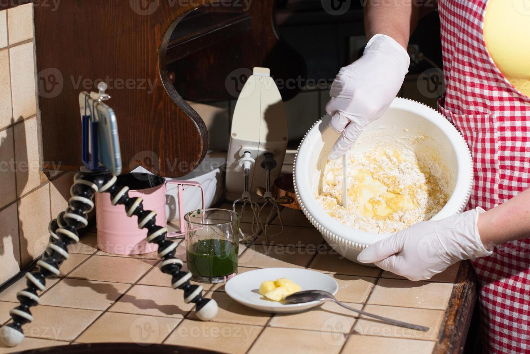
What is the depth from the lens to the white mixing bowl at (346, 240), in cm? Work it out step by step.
Edges: (300, 208), (458, 132)
Actual size across the view ≈ 26.1 cm
Size in pixels = sqrt((458 - 300)^2 + (208 - 132)^2) = 175 px
Focal length ≈ 1300 px
Depth = focal length * actual size / size in pixels = 1300 * 26.1 / 175 = 193.9 cm
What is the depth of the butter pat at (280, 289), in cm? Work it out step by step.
Edges: (259, 293), (300, 286)
Actual size across the view ≈ 5.8 cm
Size in pixels = sqrt((300 - 259)^2 + (293 - 286)^2) = 42 px
Depth = focal length * actual size / size in pixels = 1300 * 5.8 / 42 = 179.5 cm
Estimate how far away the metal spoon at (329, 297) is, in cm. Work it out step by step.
Edges: (283, 298), (429, 328)
Actual size across the view ≈ 20.5 cm
Size in pixels = sqrt((429 - 283)^2 + (328 - 298)^2) = 149 px
Depth = focal length * actual size / size in pixels = 1300 * 20.5 / 149 = 178.9 cm
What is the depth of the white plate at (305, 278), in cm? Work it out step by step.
Edges: (224, 289), (338, 289)
Actual size across the view ≈ 16.3 cm
Size in pixels = 338 - 224 = 114 px
Depth = focal length * actual size / size in pixels = 1300 * 16.3 / 114 = 185.9 cm
